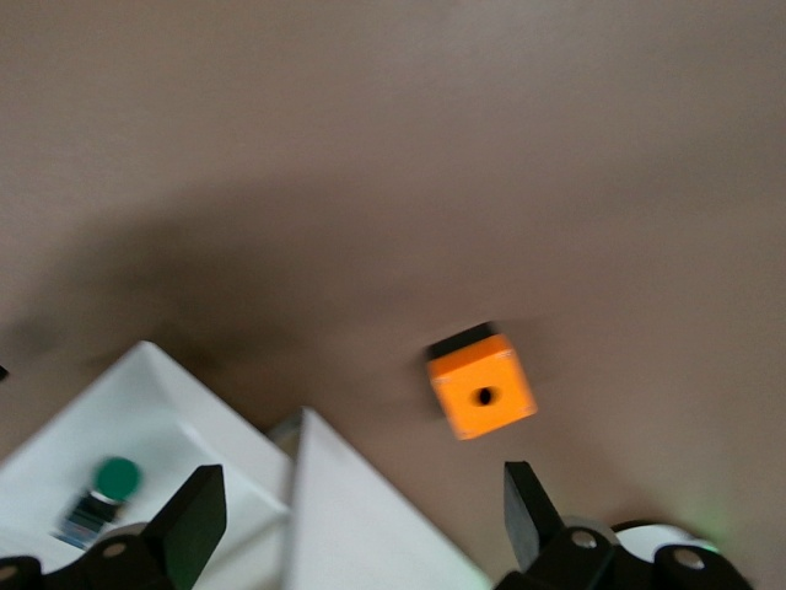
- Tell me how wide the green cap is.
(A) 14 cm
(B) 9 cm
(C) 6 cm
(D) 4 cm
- D
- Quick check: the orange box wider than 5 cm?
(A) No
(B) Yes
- B
